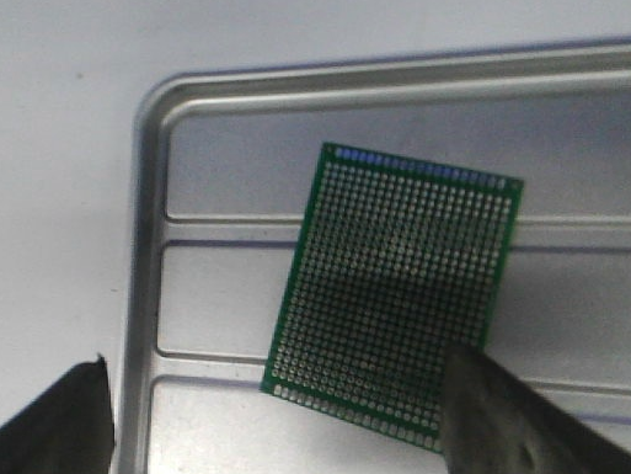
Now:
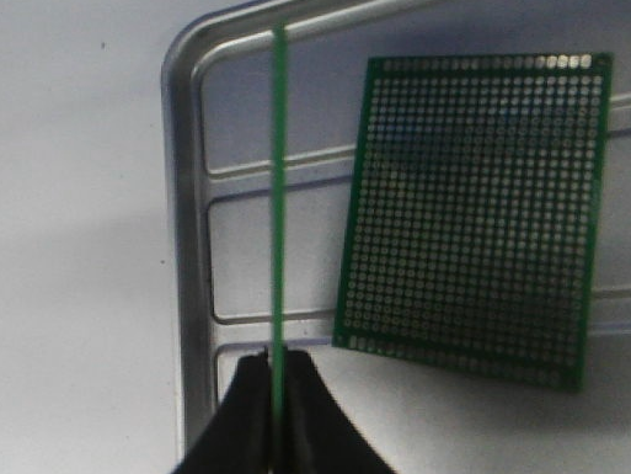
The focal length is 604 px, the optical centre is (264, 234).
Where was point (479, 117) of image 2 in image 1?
[408, 213]
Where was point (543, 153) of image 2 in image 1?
[456, 254]
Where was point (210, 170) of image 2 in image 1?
[170, 214]
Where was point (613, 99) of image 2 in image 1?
[518, 219]
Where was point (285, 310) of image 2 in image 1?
[222, 353]
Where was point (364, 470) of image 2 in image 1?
on the gripper
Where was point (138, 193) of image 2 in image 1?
[98, 222]
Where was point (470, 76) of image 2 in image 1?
[406, 177]
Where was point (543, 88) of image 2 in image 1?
[463, 198]
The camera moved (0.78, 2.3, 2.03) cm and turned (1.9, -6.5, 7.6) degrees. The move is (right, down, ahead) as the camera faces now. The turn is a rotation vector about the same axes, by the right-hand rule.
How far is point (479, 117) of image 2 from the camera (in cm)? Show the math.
In image 1: (408, 213)
Lens distortion: small
Without the rotation = (408, 213) rotated by (-1.9, 6.5, -7.6) degrees = (479, 209)
Shift in y = 209 - 117 = 92 px
Pixels from centre = 209 - 234 = -25 px
Depth = (focal length * move down - pixels from centre * move ahead) / shift = (604 * 2.3 - (-25) * 2.03) / 92 = (1389.2 - (-50.75)) / 92 = 1439.95 / 92 = 15.7 cm
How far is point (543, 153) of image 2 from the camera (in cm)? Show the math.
In image 1: (456, 254)
Lens distortion: small
Without the rotation = (456, 254) rotated by (-1.9, 6.5, -7.6) degrees = (537, 244)
Shift in y = 244 - 153 = 91 px
Pixels from centre = 244 - 234 = 10 px
Depth = (focal length * move down - pixels from centre * move ahead) / shift = (604 * 2.3 - 10 * 2.03) / 91 = (1389.2 - 20.3) / 91 = 1368.9 / 91 = 15.0 cm
